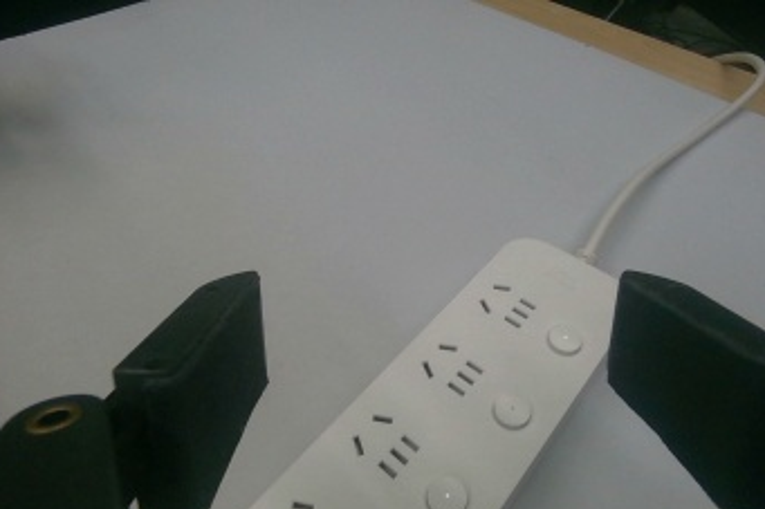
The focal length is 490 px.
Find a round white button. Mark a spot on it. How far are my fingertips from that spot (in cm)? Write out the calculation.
Where the fingertips would meet: pixel (421, 297), depth ≈ 11.2 cm
Round white button: pixel (447, 498), depth ≈ 16.9 cm
Ahead = object depth − fingertip depth = 16.9 − 11.2 = 5.7 cm
Right of the fingertips ≈ 1.4 cm
Down from the fingertips ≈ 7.4 cm
Straight-line distance = √(ahead² + right² + down²) = √(5.7² + 1.4² + 7.4²) = 9.4 cm
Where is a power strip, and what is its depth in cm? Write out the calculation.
Position in the image: (413, 467)
Edges: (383, 371), (510, 494)
Span in the image = √((510 − 383)² + (494 − 371)²) = 177 px
True span ≈ 6.6 cm
Depth = focal length × true span / span in the image = 490 × 6.6 / 177 = 18.3 cm
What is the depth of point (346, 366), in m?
0.240
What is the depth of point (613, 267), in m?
0.274
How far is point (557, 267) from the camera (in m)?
0.235
